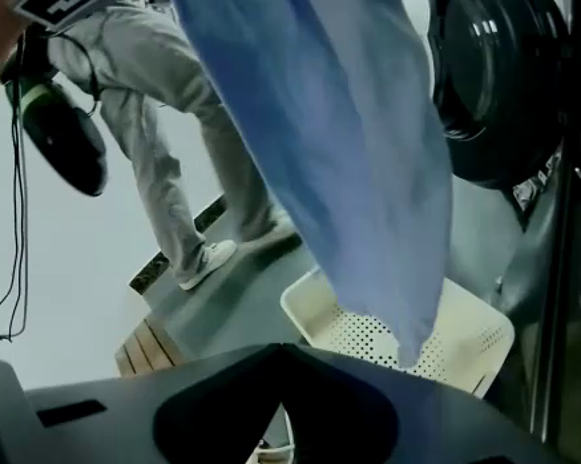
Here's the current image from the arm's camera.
(1) Tell me: point (306, 277) or point (190, 152), which is nearer the camera?
Solution: Point (306, 277).
(2) Estimate the distance from the camera to point (218, 200).
Solution: 113 cm.
(3) Now find how far point (306, 277) is from point (190, 152).
Solution: 94 cm.
(4) Depth estimate for point (450, 136), please.
Solution: 34 cm.
(5) Find the depth of point (233, 286).
Solution: 68 cm.
(6) Estimate the distance that separates point (460, 354) and point (450, 136).
Solution: 45 cm.
(7) What's the camera depth reading for point (315, 317)?
Solution: 46 cm.
(8) Looking at this photo, what's the depth of point (460, 354)?
Solution: 29 cm.
